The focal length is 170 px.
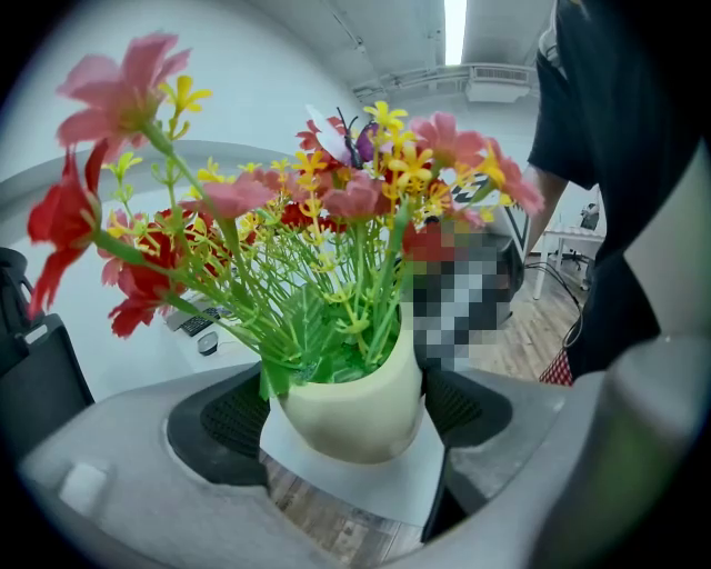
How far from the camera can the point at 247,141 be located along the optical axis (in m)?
0.65

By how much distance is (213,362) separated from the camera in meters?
0.30

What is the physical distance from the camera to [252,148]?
27.54 inches

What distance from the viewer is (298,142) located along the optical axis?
3.225 ft

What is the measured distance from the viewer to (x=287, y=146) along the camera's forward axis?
90.4cm

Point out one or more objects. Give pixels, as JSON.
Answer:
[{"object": "pot", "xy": [353, 410]}]

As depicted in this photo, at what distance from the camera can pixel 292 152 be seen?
0.95 metres

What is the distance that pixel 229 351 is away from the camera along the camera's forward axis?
334 millimetres

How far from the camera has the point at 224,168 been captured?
69.6cm
